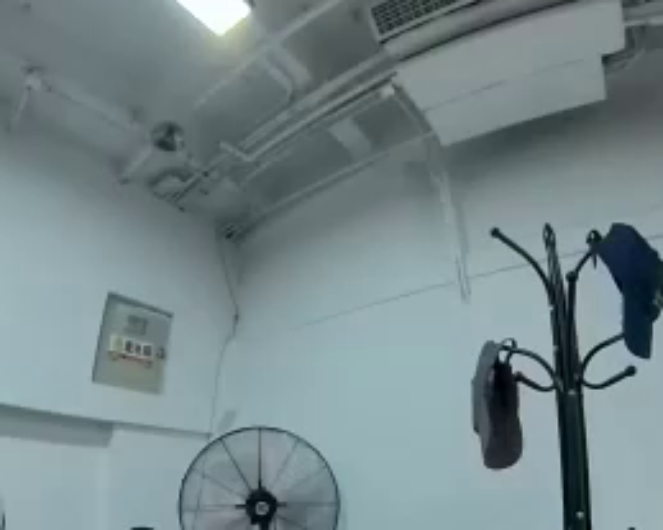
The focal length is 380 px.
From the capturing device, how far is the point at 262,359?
2.715m

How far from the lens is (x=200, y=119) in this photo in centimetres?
269.4

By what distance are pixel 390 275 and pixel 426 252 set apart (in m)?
0.252

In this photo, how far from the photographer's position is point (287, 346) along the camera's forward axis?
261.0 cm

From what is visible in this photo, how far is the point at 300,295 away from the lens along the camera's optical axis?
108.66 inches

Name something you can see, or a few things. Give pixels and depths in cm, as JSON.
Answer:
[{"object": "dark cap", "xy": [633, 277], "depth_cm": 63.9}, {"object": "small dark folded umbrella", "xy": [495, 405], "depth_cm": 86.3}, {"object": "black coat stand", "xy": [572, 426], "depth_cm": 63.9}, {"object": "standing fan", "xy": [257, 510], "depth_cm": 176.1}]

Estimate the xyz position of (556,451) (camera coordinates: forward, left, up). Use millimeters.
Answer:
(1300, -936, -733)

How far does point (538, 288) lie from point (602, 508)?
41.93 inches

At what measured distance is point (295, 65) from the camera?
7.831ft

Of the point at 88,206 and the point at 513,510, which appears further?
the point at 88,206

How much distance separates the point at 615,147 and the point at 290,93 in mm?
1897

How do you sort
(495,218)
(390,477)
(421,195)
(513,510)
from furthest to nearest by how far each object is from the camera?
(421,195) → (495,218) → (390,477) → (513,510)

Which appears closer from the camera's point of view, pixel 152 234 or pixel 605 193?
pixel 605 193

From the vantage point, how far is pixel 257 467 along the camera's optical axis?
74.52 inches

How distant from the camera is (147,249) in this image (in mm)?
2818

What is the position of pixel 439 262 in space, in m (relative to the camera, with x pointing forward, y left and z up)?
(2.168, -0.592, 0.031)

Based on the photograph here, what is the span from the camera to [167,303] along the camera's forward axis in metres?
2.794

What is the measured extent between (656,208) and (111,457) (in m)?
3.334
